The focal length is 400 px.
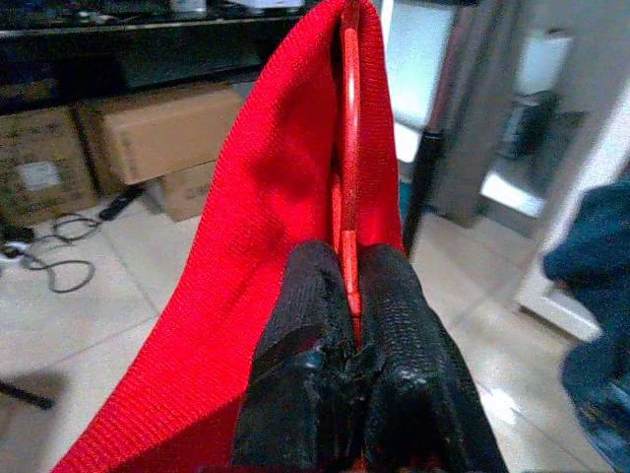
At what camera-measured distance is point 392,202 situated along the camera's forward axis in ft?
0.411

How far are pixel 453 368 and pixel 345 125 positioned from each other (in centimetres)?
6.3

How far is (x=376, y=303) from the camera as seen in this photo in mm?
70

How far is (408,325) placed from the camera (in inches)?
2.54

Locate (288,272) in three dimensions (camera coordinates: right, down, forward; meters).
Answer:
(-0.006, 0.008, 0.082)

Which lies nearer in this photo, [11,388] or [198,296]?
[198,296]

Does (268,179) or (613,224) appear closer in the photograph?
(268,179)

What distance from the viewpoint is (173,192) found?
1.351 metres

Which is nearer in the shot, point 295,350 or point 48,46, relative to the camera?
point 295,350

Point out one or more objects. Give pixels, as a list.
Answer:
- red hanger [346, 148]

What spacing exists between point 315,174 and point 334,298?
51 mm

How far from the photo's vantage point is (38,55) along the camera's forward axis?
0.963 meters

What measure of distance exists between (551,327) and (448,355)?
4.033 ft

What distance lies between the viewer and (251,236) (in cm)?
10.6

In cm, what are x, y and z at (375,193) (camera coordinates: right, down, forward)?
(1.8, -1.2, 11.9)

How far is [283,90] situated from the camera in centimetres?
10.2

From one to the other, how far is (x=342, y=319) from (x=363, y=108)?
6.6cm

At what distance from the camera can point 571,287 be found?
1.659 ft
